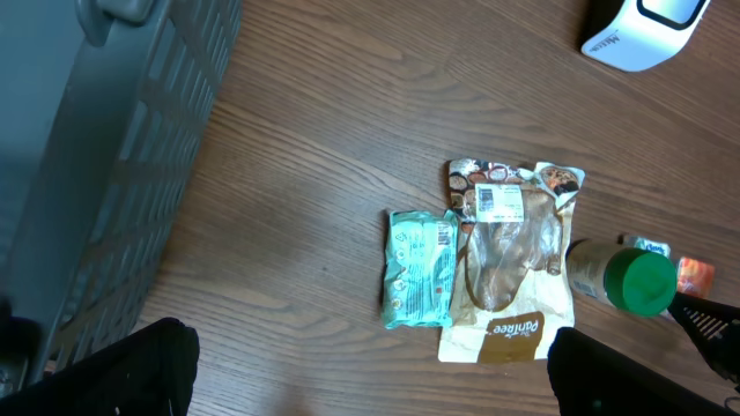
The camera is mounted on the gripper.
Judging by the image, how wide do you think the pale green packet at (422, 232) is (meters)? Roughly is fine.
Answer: 0.07 meters
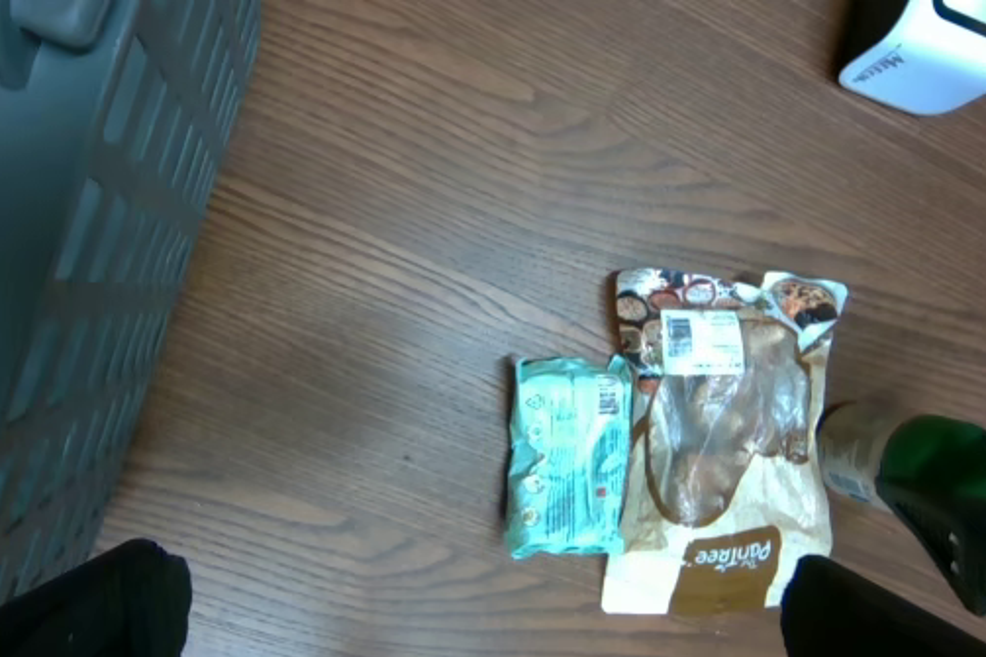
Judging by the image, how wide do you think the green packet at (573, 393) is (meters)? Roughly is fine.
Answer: 0.07 meters
